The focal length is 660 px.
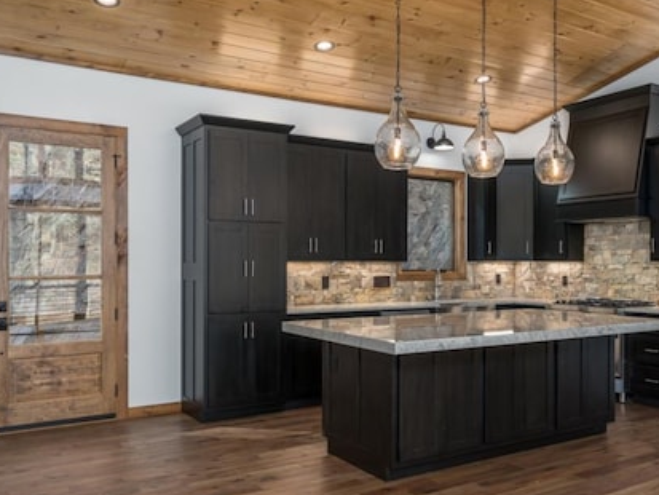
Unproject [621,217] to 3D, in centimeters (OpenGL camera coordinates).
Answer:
(286, 29, -629)

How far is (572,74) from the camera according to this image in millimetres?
6567

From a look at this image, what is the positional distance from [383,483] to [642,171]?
13.2ft

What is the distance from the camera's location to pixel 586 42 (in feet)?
19.3

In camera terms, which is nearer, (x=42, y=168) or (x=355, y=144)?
(x=42, y=168)

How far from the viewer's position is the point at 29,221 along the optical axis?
215 inches

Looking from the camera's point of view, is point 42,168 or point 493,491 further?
point 42,168

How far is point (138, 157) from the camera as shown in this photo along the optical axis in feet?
19.3

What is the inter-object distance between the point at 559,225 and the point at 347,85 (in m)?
2.80

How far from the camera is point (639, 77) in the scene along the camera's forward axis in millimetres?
6571

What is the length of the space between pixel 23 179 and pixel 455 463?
12.9 ft

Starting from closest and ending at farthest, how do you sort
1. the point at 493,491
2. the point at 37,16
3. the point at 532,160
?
1. the point at 493,491
2. the point at 37,16
3. the point at 532,160

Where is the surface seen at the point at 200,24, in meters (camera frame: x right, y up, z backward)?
(-0.96, 1.68, -5.15)

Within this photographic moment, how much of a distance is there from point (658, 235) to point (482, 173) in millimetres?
2943

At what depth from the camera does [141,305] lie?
5860 mm

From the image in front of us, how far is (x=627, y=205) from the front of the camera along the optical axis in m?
6.15

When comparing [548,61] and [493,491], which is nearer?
[493,491]

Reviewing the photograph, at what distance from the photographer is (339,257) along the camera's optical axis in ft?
21.6

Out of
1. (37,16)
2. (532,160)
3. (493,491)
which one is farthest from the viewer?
(532,160)

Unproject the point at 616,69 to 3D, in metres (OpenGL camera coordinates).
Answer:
(2.92, 1.81, -6.55)

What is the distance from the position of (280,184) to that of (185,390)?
1997mm

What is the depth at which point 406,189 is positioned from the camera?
6.98 meters

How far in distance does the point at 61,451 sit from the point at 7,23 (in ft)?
9.99
